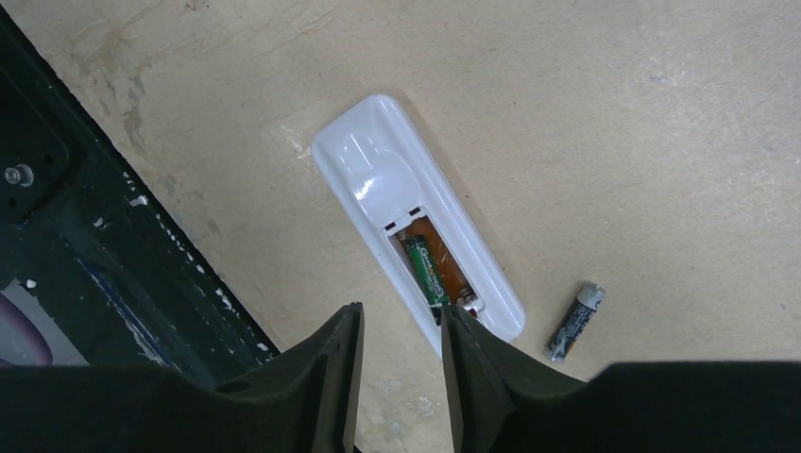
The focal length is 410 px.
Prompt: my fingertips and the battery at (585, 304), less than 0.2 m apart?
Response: Yes.

